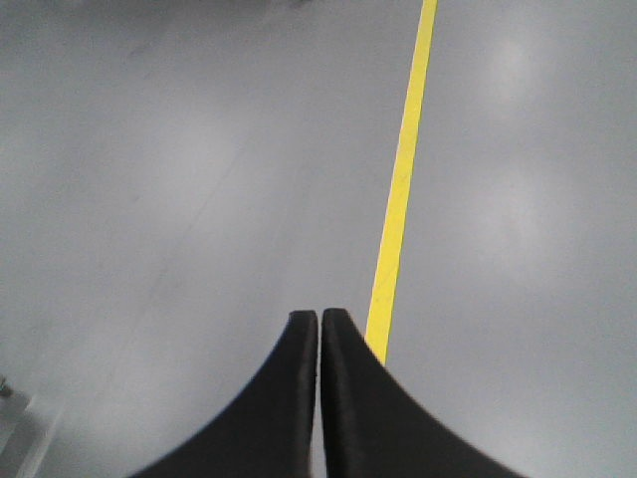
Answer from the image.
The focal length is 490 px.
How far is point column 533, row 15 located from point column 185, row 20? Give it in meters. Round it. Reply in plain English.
distance from point column 533, row 15 to point column 185, row 20 is roughly 1.41 m
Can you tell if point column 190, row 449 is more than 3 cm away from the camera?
yes
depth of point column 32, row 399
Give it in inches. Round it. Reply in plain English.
Looking through the camera, point column 32, row 399 is about 45 in away.
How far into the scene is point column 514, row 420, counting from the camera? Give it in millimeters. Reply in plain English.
Point column 514, row 420 has a depth from the camera of 1049 mm.
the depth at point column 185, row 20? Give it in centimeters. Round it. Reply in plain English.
The distance between the lens and point column 185, row 20 is 209 cm.
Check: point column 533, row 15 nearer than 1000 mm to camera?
no
